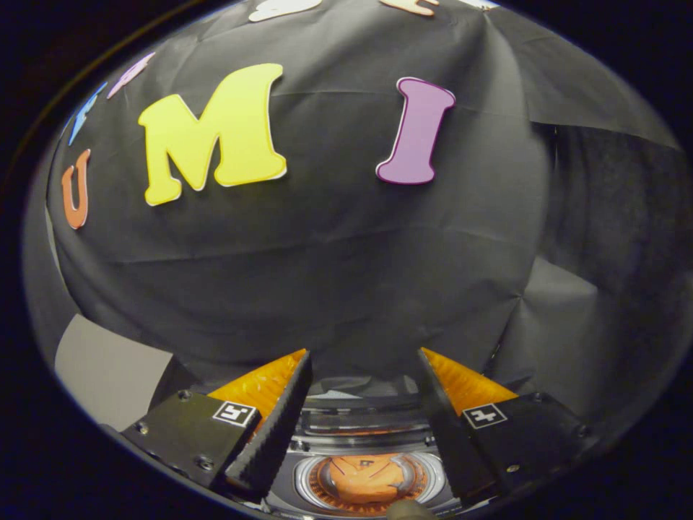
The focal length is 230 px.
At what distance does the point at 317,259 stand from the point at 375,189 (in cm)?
22.2

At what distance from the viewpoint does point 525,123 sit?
0.304 m

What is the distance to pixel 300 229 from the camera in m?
0.486

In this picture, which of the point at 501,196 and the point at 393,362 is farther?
the point at 393,362

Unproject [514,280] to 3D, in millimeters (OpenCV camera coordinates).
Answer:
(434, 61, 489)

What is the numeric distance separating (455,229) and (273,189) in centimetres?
41.2

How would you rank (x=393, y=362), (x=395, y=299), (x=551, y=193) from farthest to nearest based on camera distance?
(x=393, y=362), (x=395, y=299), (x=551, y=193)

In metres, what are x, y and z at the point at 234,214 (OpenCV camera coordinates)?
(-0.239, -0.108, 0.442)

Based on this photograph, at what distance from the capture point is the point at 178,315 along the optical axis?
593 mm

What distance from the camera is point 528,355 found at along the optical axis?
441 millimetres

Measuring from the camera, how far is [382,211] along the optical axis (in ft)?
1.601

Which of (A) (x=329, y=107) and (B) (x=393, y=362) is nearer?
(A) (x=329, y=107)

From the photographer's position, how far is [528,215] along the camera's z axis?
1.356ft

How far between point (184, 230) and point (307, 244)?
0.305 meters

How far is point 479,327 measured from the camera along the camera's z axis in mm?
573

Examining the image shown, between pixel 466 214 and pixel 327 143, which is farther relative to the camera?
pixel 466 214

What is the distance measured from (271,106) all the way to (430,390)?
0.496m

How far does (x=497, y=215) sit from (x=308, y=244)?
437mm

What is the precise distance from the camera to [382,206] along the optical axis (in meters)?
0.479

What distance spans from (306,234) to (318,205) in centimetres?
7.8

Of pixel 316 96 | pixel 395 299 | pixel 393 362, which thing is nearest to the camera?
pixel 316 96

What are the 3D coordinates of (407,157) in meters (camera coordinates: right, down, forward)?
(0.117, -0.236, 0.413)

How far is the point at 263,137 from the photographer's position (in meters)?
0.353
